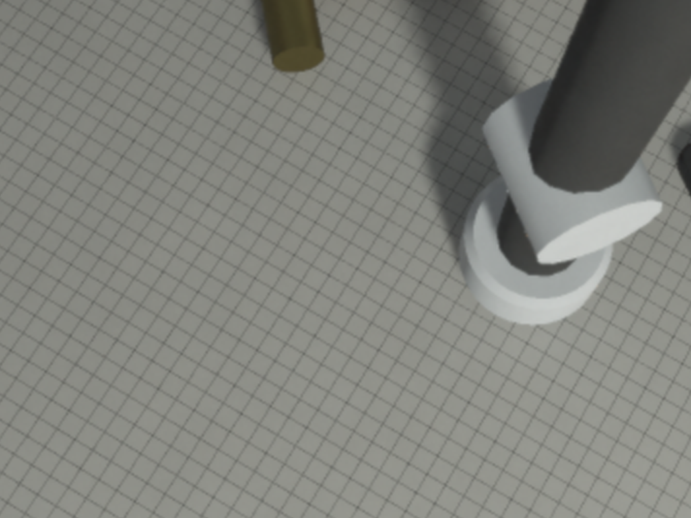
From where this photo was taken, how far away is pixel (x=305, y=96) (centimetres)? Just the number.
62.1

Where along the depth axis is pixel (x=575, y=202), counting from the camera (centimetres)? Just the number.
45.5

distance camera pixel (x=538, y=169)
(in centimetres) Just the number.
45.9

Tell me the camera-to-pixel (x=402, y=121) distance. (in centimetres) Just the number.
61.6

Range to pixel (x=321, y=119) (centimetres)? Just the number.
61.7

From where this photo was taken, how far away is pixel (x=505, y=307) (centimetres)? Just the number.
56.3

